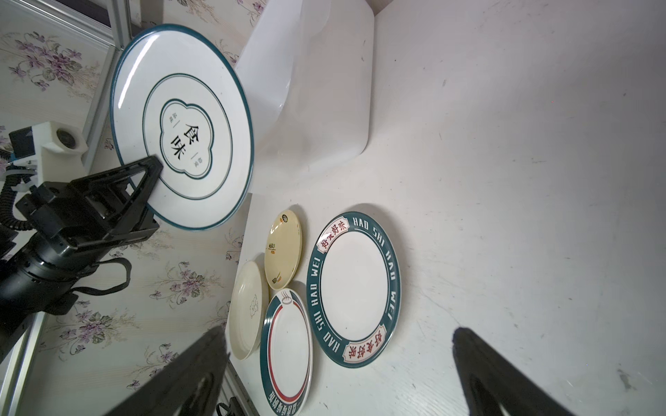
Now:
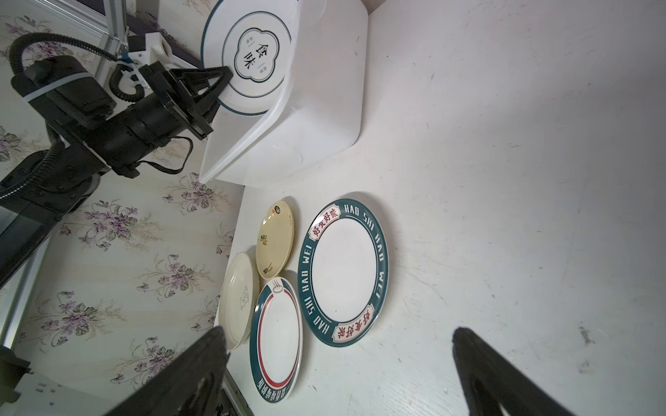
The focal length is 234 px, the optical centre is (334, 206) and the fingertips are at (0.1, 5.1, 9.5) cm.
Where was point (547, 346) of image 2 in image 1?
[580, 387]
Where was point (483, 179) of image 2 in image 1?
[502, 196]
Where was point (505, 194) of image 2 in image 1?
[527, 214]
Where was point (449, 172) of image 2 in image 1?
[464, 187]
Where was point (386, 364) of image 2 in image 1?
[400, 389]
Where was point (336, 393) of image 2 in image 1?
[348, 412]
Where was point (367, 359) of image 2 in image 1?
[380, 382]
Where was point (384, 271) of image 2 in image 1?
[396, 291]
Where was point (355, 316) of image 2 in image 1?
[366, 336]
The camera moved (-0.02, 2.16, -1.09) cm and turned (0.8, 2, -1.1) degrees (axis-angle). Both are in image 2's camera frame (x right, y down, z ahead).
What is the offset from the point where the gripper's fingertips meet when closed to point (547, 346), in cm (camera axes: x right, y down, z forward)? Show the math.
In image 1: (580, 387)
Lens distortion: small
Corrected for the turn = (580, 387) rotated by (-0.8, -2, 1.1) degrees = (563, 390)
Disparity in y = 390 − 346 = 44 px
Pixels from centre = 390 − 206 = 184 px
Depth = (focal length × move down − pixels from centre × move ahead) ÷ disparity = (234 × 2.16 − 184 × (-1.09)) ÷ 44 = (505.44 − (-200.56)) ÷ 44 = 706 ÷ 44 = 16.0 cm
Right of the camera ≈ 14.6 cm
Down from the camera ≈ 9.0 cm
From the fingertips = (right, down, depth) − fingertips = (14.6, 9.0, 16.0) − (0.1, 5.1, 9.5) = (14.5, 3.9, 6.5) cm
If I closed now, would that point be between the fingertips? no
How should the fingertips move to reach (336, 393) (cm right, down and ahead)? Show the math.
In image 1: (348, 412)
Lens distortion: small
Corrected for the turn = (348, 412) rotated by (-0.8, -2, 1.1) degrees = (336, 418)
Disparity in y = 418 − 393 = 25 px
Pixels from centre = 418 − 206 = 212 px
Depth = (focal length × move down − pixels from centre × move ahead) ÷ disparity = (234 × 2.16 − 212 × (-1.09)) ÷ 25 = (505.44 − (-231.08)) ÷ 25 = 736.52 ÷ 25 = 29.5 cm
Right of the camera ≈ 0.2 cm
Down from the camera ≈ 22.1 cm
From the fingertips = (right, down, depth) − fingertips = (0.2, 22.1, 29.5) − (0.1, 5.1, 9.5) = (0.1, 17.0, 20.0) cm
If I closed now, would that point be between the fingertips? no
